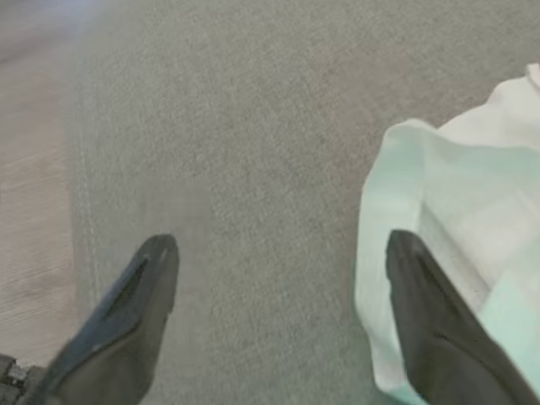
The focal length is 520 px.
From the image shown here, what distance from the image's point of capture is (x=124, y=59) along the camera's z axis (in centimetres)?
33.9

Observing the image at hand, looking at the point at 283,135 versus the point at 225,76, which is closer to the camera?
the point at 283,135

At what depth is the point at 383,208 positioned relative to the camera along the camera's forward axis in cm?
17.7

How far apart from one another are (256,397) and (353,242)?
0.226 feet

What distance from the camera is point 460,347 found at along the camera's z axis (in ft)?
0.259

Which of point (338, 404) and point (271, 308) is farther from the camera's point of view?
point (271, 308)

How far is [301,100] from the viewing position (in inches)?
10.30

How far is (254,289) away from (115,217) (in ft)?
0.300

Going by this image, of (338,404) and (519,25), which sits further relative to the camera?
(519,25)

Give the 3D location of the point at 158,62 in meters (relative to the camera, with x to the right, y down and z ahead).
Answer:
(-0.069, -0.086, 0.322)

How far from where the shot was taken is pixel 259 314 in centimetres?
20.2

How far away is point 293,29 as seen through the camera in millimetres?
299

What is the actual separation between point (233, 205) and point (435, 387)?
16.3 centimetres

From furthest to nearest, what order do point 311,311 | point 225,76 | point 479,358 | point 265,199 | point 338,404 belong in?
point 225,76, point 265,199, point 311,311, point 338,404, point 479,358

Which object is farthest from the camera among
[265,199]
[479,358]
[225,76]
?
[225,76]

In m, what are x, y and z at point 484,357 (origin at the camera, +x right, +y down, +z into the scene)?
(0.032, 0.023, 0.076)

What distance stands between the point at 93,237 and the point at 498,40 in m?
0.218

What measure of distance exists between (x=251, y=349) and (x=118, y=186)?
0.123 meters

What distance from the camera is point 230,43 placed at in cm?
30.8

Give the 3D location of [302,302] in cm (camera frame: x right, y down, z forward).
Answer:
(1.2, 3.8, 19.8)

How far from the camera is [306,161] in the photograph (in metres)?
0.237

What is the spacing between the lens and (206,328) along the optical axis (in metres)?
0.208

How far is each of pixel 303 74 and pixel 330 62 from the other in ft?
0.051
